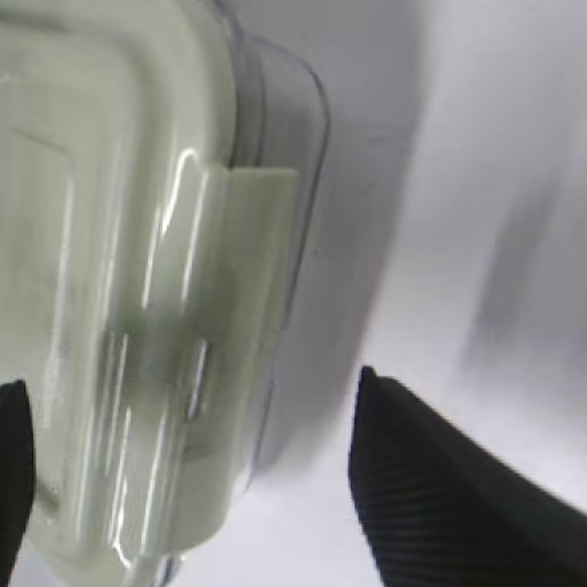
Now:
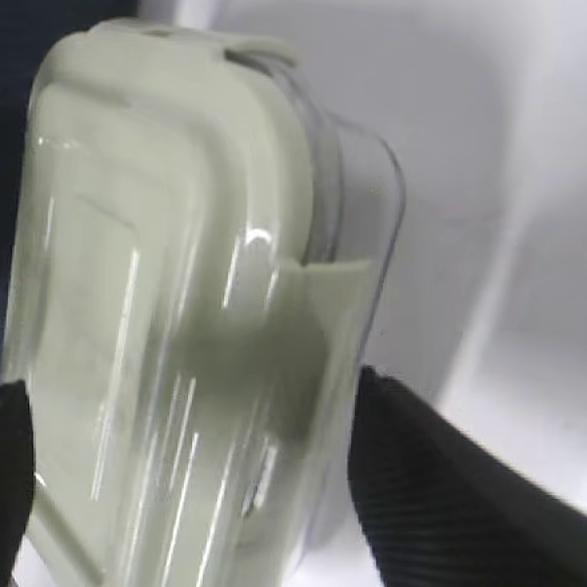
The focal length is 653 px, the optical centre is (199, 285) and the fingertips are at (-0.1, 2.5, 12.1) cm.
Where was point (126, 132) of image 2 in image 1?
[59, 59]
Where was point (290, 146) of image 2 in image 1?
[212, 53]
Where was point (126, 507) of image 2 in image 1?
[76, 432]
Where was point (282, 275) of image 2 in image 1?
[209, 179]
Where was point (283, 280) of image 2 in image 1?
[210, 184]
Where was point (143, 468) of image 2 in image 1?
[90, 391]
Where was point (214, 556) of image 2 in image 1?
[163, 466]
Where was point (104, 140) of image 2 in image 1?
[34, 68]
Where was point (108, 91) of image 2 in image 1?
[36, 18]
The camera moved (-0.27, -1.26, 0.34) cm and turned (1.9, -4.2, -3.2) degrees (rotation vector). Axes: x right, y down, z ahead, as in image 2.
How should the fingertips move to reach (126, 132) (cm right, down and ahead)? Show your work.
Match in image 1: (59, 59)
Lens distortion: small
With the camera's turn undone = (59, 59) rotated by (-1.9, 4.2, 3.2) degrees = (121, 80)
Shift in y = 80 - 132 = -52 px
Pixels from centre = 80 - 285 = -205 px
Depth = (focal length · move down - pixels from centre · move ahead) / shift = (653 · (-1.26) - (-205) · 0.34) / (-52) = (-822.78 - (-69.7)) / (-52) = -753.08 / (-52) = 14.5 cm
Right of the camera = (x - centre x) · depth / focal length = (126 - 199) · 14.5 / 653 = -1.6 cm
Down from the camera = (y - centre y) · depth / focal length = (132 - 285) · 14.5 / 653 = -3.4 cm
From the fingertips = (right, down, depth) - fingertips = (-1.6, -3.4, 14.5) - (-0.1, 2.5, 12.1) = (-1.5, -5.9, 2.4) cm
Is that point where the fingertips would close? no
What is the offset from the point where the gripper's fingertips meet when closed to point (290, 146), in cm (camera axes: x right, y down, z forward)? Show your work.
Match in image 1: (212, 53)
Lens distortion: small
With the camera's turn undone = (212, 53) rotated by (-1.9, 4.2, 3.2) degrees = (272, 78)
Shift in y = 78 - 146 = -68 px
Pixels from centre = 78 - 285 = -207 px
Depth = (focal length · move down - pixels from centre · move ahead) / shift = (653 · (-1.26) - (-207) · 0.34) / (-68) = (-822.78 - (-70.38)) / (-68) = -752.4 / (-68) = 11.1 cm
Right of the camera = (x - centre x) · depth / focal length = (290 - 199) · 11.1 / 653 = 1.5 cm
Down from the camera = (y - centre y) · depth / focal length = (146 - 285) · 11.1 / 653 = -2.4 cm
From the fingertips = (right, down, depth) - fingertips = (1.5, -2.4, 11.1) - (-0.1, 2.5, 12.1) = (1.6, -4.9, -1.0) cm
Is that point where the fingertips would close? no
